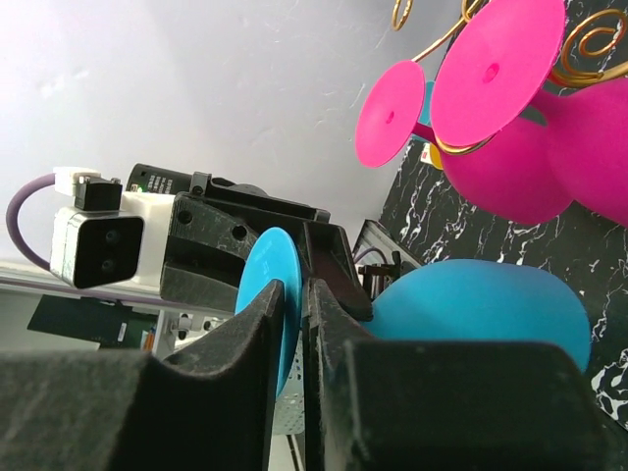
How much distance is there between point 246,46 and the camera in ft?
2.448

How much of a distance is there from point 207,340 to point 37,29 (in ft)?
2.684

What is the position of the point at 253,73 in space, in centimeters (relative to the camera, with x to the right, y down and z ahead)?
(-12.2, -33.2, 76.9)

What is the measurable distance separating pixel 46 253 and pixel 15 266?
0.195 ft

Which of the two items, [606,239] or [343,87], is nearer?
[606,239]

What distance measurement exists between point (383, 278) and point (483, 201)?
0.340 meters

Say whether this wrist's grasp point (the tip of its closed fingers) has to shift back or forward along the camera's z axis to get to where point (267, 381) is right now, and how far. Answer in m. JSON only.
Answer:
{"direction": "back", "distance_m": 0.041}

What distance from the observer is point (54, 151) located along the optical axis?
2.402 ft

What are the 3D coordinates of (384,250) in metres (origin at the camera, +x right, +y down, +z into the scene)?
(0.156, 0.026, 0.872)

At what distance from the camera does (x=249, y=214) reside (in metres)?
0.221

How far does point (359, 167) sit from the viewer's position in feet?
2.981

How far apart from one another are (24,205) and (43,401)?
0.914m

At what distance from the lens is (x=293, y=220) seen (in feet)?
0.748

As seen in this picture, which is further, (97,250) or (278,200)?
(278,200)

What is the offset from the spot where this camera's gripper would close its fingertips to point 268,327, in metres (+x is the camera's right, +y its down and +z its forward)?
(-0.004, 0.007, -0.044)

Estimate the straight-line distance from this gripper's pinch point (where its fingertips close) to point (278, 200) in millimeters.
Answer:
106

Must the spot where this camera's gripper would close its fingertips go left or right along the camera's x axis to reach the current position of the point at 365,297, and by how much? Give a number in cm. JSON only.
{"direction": "right", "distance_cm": 3.2}

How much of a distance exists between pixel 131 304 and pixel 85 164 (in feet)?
1.042

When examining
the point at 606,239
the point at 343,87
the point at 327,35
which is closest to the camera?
the point at 606,239

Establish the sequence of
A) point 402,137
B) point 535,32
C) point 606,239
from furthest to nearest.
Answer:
1. point 606,239
2. point 402,137
3. point 535,32

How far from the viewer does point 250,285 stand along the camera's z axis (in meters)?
0.177

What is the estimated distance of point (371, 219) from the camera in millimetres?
968

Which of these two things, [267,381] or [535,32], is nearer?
[267,381]

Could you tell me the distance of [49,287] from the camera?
78.9 centimetres

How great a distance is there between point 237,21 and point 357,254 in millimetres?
581

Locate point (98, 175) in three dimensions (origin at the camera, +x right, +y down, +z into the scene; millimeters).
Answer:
(-122, -36, 216)

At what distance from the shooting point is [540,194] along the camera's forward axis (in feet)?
0.957
